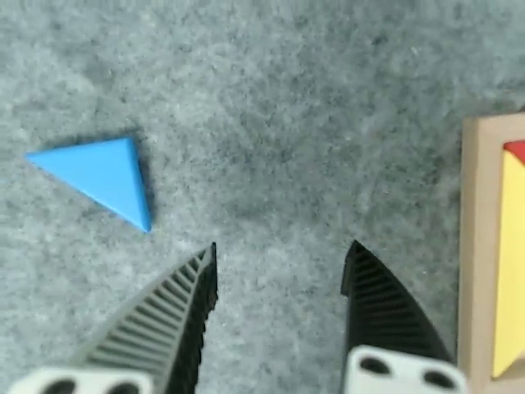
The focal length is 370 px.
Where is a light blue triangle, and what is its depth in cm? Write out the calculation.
Pixel: (102, 174)
Edge pixels: (86, 194), (121, 138)
Apparent size = sqrt((121 - 86)^2 + (194 - 138)^2) = 66 px
True size: about 2.3 cm
Distance from the camera = focal length * true size / apparent size = 370 * 2.3 / 66 = 12.9 cm
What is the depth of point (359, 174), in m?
0.134
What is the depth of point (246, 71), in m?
0.124
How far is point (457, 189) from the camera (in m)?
0.136
